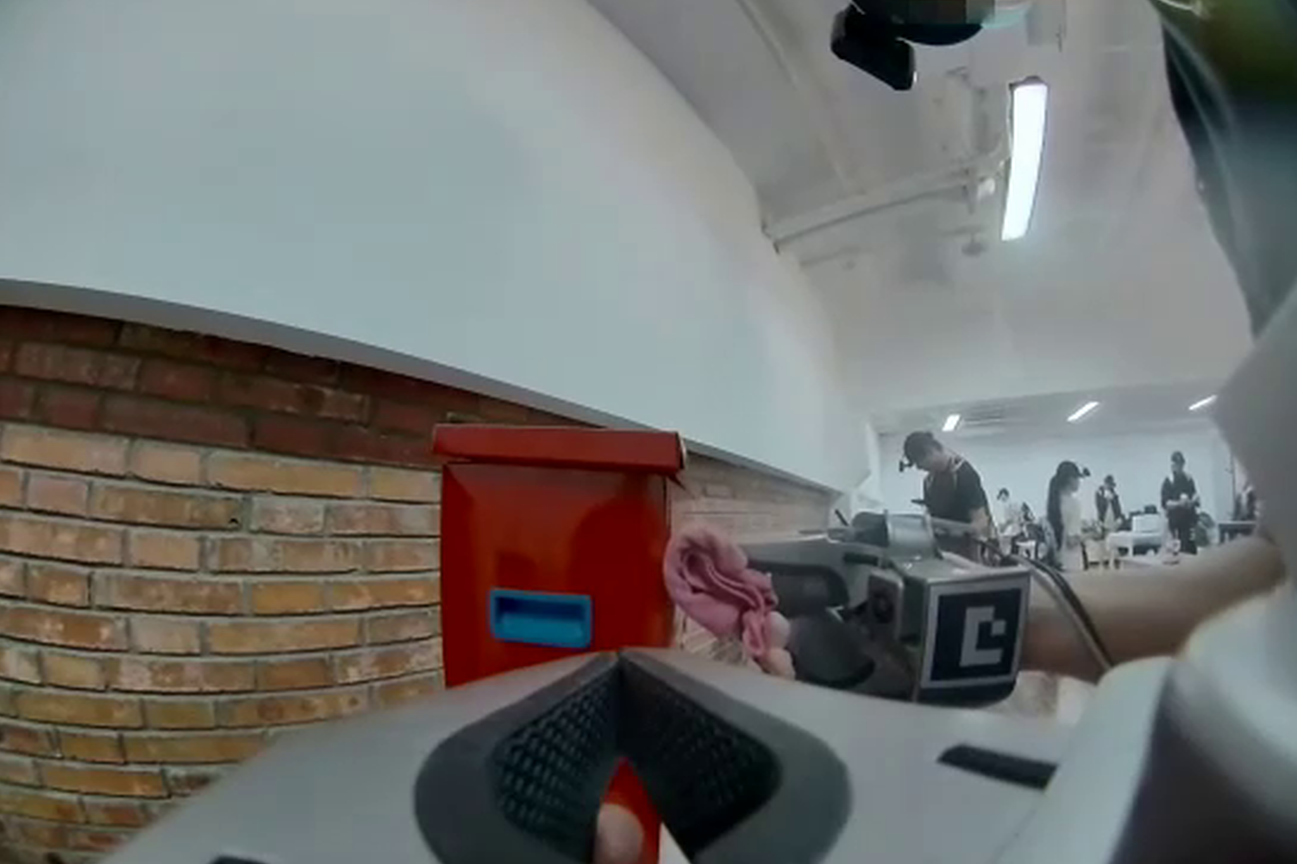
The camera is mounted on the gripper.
How long is the pink cloth at pixel (x=705, y=570), measured along its longest visible side in mm? Reply in plain English.

That's around 99 millimeters.

Depth to the red fire extinguisher box at pixel (x=553, y=529), please. (Unit: mm) Reply in plain English.

247 millimeters or so.

What's the distance to the pink cloth at pixel (x=705, y=570) from the camera position in mm? Reply in plain English.

Approximately 213 millimeters.

